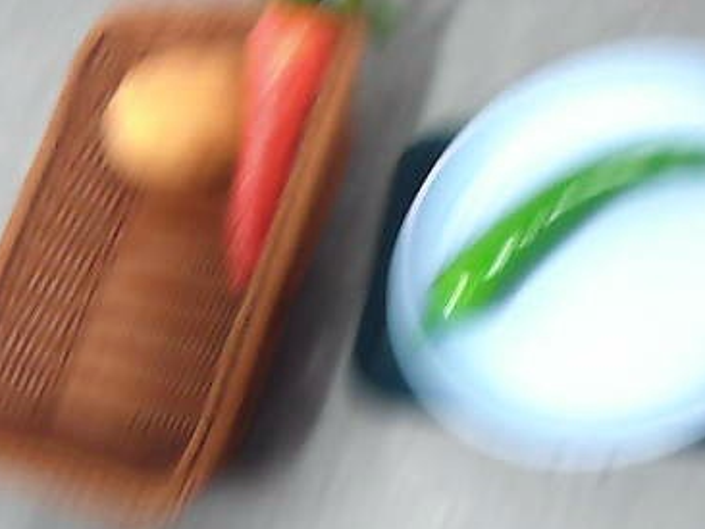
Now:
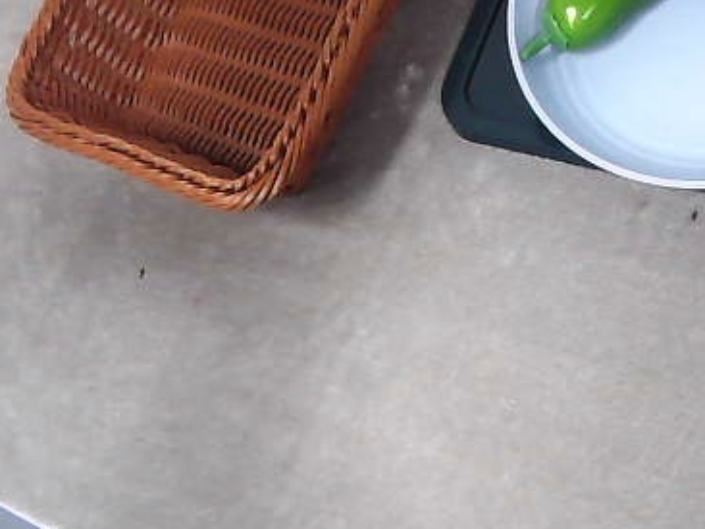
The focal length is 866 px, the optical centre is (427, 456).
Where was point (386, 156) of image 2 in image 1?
[304, 433]
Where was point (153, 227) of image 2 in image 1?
[89, 523]
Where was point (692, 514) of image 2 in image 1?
out of view
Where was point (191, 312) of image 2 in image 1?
out of view
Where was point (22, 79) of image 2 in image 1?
out of view
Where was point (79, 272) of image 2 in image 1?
out of view
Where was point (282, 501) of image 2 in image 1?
out of view
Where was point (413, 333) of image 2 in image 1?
out of view
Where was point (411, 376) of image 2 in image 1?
out of view
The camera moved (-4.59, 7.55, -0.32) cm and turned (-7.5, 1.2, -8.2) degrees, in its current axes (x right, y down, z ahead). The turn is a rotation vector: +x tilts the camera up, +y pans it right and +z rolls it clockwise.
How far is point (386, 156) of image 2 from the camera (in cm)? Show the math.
In image 1: (304, 433)
Lens distortion: small
With the camera's turn undone = (304, 433) rotated by (7.5, -1.2, 8.2) degrees = (297, 300)
Shift in y = 300 - 156 = 144 px
Pixels from centre = 300 - 456 = -156 px
Depth = (focal length × move down - pixels from centre × move ahead) / shift = (866 × 7.55 - (-156) × (-0.32)) / 144 = (6538.3 - 49.92) / 144 = 6488.38 / 144 = 45.1 cm
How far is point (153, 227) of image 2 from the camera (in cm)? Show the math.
In image 1: (89, 523)
Lens distortion: small
With the camera's turn undone = (89, 523) rotated by (7.5, -1.2, 8.2) degrees = (69, 359)
Shift in y = 359 - 227 = 132 px
Pixels from centre = 359 - 456 = -97 px
Depth = (focal length × move down - pixels from centre × move ahead) / shift = (866 × 7.55 - (-97) × (-0.32)) / 132 = (6538.3 - 31.04) / 132 = 6507.26 / 132 = 49.3 cm
